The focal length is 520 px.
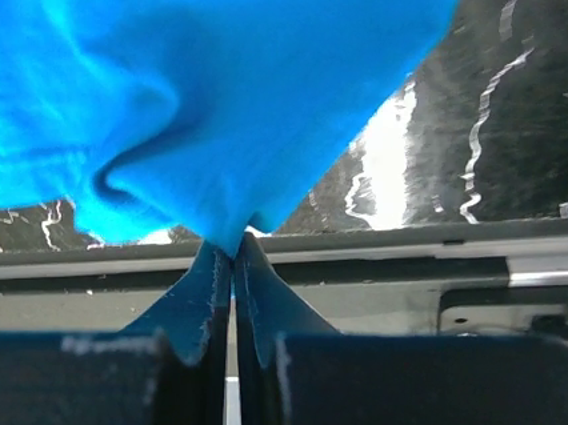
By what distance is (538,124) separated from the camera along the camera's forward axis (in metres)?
0.187

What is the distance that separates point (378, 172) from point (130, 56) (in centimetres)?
10.5

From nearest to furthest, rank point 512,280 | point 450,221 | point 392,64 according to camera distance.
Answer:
point 392,64 → point 450,221 → point 512,280

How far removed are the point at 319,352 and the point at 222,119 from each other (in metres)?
0.147

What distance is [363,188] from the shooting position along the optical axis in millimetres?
218

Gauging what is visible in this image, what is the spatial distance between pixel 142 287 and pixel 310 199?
0.127 meters

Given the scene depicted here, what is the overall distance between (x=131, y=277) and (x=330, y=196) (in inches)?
5.53

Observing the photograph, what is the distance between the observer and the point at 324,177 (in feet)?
0.705

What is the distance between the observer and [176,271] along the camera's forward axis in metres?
0.296

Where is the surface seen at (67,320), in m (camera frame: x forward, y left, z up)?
(0.330, 0.140, -0.070)

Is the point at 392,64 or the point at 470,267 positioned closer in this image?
the point at 392,64

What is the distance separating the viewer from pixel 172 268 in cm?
29.7

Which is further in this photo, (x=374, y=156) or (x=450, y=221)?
(x=450, y=221)

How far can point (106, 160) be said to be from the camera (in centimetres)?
18.2

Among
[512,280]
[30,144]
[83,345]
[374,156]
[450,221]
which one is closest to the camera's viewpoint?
[83,345]

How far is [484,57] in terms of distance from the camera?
16.6 centimetres

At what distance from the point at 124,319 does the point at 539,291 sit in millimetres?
233

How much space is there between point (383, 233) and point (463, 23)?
11.3 cm

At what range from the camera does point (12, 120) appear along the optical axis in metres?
0.175

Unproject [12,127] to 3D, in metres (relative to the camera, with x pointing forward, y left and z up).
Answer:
(0.176, 0.096, 0.030)

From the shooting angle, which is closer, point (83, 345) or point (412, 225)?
point (83, 345)

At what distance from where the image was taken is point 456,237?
0.266 meters

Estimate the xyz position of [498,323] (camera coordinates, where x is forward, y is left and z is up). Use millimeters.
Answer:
(279, -108, -56)
